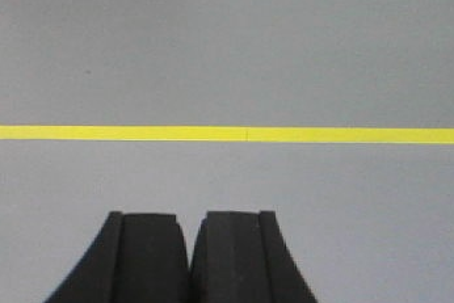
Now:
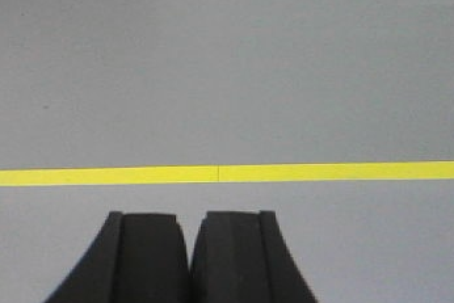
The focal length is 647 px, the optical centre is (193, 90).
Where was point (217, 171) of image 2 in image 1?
[246, 132]
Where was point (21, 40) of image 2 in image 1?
[64, 12]
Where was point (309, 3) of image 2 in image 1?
out of view
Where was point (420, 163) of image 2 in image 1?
[438, 129]
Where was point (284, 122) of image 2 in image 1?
[310, 91]
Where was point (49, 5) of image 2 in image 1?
out of view
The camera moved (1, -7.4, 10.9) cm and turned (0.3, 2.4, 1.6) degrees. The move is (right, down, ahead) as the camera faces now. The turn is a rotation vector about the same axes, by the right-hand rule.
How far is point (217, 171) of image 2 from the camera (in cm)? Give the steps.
Same point in image 1: (246, 132)
Lens distortion: small
Without the rotation = (246, 132) rotated by (-0.3, -2.4, -1.6) degrees = (220, 134)
Disparity in y = 134 − 171 = -37 px
Pixels from centre = 134 − 90 = 44 px
Depth = (focal length × move down − pixels from centre × move ahead) ÷ disparity = (647 × (-7.4) − 44 × 10.9) ÷ (-37) = (-4787.8 − 479.6) ÷ (-37) = -5267.4 ÷ (-37) = 142.4 cm
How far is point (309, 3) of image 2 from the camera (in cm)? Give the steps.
Same point in image 1: out of view, so can't triangulate
Estimated depth ≈ 204.4 cm
